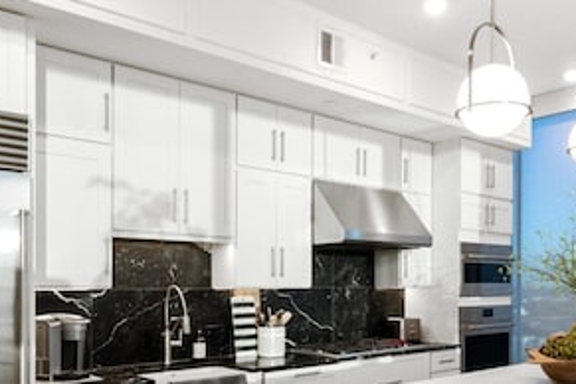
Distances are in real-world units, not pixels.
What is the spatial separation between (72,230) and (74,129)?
0.51 m

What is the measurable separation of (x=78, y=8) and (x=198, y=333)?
1993mm

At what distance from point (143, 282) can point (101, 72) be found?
1190mm

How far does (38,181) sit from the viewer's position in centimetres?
334

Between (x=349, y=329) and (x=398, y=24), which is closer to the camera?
(x=398, y=24)

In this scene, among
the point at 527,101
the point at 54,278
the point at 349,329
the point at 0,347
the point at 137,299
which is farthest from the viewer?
the point at 349,329

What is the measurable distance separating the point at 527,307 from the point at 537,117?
5.41ft

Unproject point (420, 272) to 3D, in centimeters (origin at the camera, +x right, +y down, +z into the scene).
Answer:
(105, 63, 498)

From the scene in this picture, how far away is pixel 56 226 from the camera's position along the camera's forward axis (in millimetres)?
3366

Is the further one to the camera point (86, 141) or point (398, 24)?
point (398, 24)

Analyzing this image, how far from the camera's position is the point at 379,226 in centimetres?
443

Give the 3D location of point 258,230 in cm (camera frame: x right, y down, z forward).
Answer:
(-17, 25, 412)

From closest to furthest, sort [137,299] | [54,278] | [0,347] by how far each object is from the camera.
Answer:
[0,347]
[54,278]
[137,299]

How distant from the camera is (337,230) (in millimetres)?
4233

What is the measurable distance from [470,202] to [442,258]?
1.64 feet

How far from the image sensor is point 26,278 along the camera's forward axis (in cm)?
287

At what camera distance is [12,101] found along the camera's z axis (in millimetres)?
2994

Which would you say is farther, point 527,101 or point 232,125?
point 232,125

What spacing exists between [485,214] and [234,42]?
2623 mm

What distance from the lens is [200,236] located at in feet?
12.7

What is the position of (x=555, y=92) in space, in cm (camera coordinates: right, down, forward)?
(226, -84, 541)

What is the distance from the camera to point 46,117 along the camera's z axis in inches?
135

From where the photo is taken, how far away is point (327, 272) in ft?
15.9
